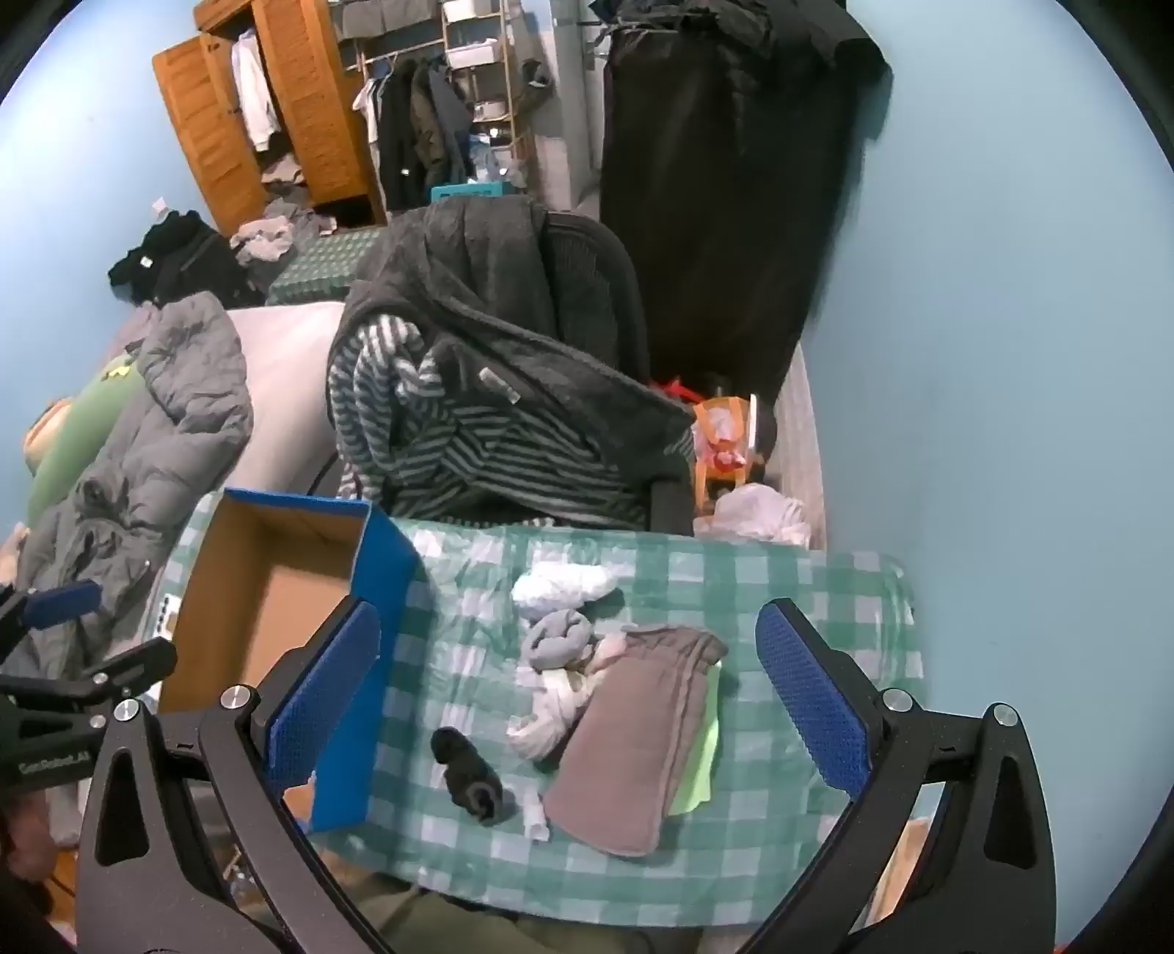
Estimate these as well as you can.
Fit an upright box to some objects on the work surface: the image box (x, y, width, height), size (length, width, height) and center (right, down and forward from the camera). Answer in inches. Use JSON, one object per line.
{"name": "brown folded cloth", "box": [543, 625, 184, 231], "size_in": [7.8, 3.8, 2.7], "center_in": [1.5, 8.6, 12.8]}
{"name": "gray rolled sock", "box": [520, 609, 72, 62], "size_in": [2.7, 1.8, 1.7], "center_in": [-1.0, 6.0, 15.3]}

